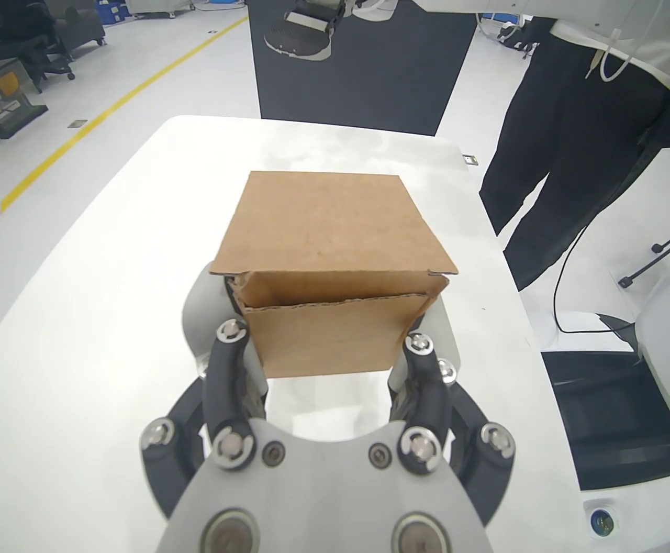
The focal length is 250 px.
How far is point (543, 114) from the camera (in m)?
0.578
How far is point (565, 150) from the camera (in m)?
0.566
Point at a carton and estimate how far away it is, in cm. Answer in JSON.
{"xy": [325, 230], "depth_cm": 10.1}
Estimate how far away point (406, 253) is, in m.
0.092
